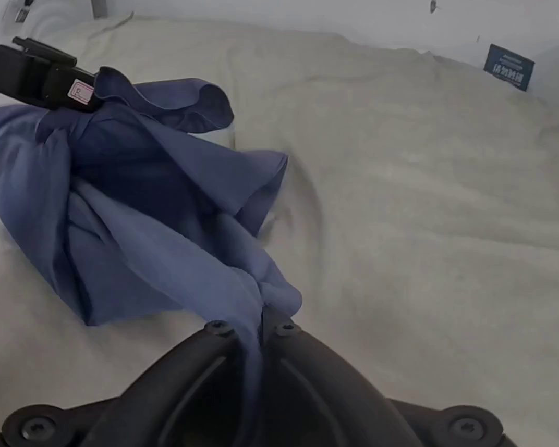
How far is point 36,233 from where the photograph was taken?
16.4 centimetres

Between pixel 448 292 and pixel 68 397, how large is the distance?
297 millimetres

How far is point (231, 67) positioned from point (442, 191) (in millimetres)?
434

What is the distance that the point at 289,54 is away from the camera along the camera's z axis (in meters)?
0.597

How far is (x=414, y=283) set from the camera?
0.229 metres

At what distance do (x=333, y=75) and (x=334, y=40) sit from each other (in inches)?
14.78

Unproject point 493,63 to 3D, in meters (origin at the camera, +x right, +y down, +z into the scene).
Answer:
(0.732, -0.493, 0.723)

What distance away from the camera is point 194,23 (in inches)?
33.51

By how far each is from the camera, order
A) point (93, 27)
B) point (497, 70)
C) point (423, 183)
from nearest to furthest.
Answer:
point (423, 183) < point (497, 70) < point (93, 27)

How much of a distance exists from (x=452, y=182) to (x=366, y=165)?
0.357ft

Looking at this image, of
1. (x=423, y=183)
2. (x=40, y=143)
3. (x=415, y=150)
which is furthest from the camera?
(x=415, y=150)

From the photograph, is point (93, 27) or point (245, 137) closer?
point (245, 137)

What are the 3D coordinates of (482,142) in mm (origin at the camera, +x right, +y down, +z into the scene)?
(318, -113, 383)

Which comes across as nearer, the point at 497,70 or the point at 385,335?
the point at 385,335

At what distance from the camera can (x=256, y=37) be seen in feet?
2.321

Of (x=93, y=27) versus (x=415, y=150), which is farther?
(x=93, y=27)

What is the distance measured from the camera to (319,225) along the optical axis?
26.4 cm

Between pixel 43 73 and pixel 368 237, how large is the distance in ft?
1.035

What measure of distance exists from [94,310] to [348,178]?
263 millimetres

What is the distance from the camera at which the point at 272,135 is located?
1.153ft

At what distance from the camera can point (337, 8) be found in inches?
32.46

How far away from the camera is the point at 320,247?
9.80 inches

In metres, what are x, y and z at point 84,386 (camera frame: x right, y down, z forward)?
(-0.128, 0.118, 0.155)
